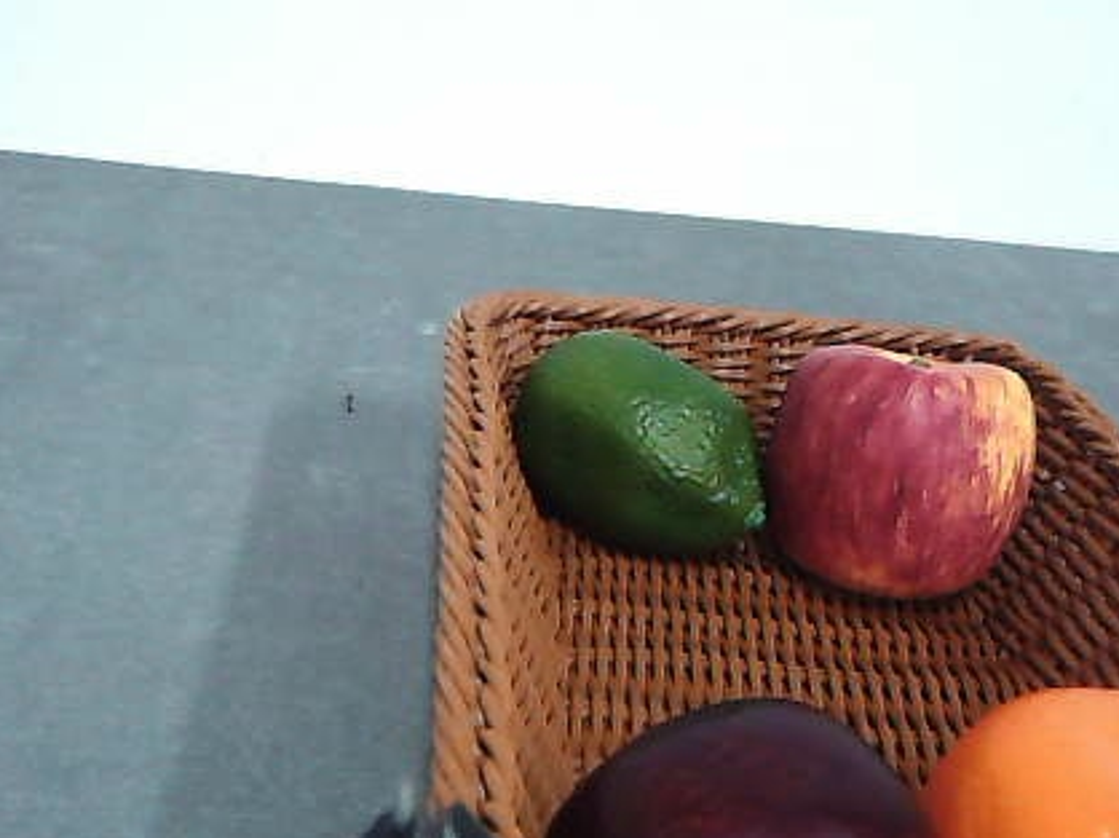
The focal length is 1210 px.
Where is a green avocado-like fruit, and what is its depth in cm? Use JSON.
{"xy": [635, 445], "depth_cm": 34.6}
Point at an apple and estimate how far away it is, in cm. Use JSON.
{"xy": [898, 459], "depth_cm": 32.4}
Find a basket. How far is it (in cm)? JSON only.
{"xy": [576, 641], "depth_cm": 33.3}
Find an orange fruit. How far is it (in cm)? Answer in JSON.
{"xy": [1093, 809], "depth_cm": 21.1}
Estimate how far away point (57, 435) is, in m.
0.428
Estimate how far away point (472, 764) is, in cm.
20.9
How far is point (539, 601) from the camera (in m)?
0.320
